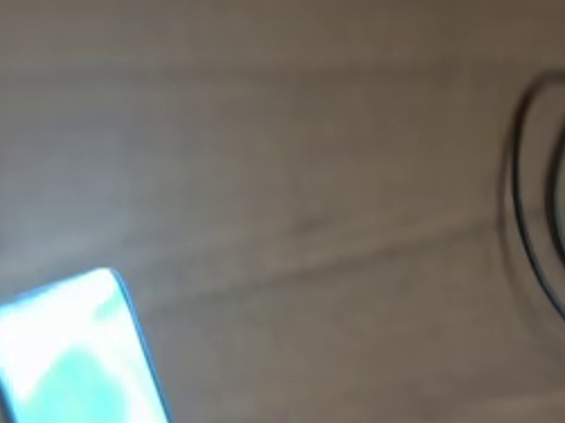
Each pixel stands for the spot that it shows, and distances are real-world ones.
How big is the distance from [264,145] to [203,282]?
3.51 inches

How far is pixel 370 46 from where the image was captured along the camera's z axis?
18.83 inches

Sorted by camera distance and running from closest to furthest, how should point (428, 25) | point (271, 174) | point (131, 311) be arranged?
point (131, 311) → point (271, 174) → point (428, 25)

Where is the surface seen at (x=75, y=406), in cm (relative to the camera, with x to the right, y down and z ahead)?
(-10.0, 9.5, 34.0)

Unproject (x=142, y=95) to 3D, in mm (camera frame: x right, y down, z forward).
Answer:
(-77, -64, 400)

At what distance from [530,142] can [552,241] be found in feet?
0.216

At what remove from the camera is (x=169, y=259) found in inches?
15.25

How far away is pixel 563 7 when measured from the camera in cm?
56.2

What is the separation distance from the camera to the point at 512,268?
0.493 metres

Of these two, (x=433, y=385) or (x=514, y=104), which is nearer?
(x=433, y=385)

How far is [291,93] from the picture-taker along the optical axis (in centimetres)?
44.4

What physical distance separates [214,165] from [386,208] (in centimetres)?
11.1

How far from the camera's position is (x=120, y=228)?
37.8 centimetres

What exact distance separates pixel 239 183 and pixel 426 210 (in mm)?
123

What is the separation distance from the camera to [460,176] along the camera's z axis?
489 millimetres

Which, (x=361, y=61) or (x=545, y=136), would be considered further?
(x=545, y=136)

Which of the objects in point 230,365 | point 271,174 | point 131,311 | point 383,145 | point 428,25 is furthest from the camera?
point 428,25

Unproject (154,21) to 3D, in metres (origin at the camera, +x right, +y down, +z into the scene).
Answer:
(-0.073, -0.107, 0.412)

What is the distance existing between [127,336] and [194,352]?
4.1 cm

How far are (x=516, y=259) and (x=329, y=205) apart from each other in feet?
0.439

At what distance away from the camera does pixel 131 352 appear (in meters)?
0.358

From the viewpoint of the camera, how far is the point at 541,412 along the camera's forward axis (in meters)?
0.481

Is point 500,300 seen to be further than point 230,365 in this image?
Yes
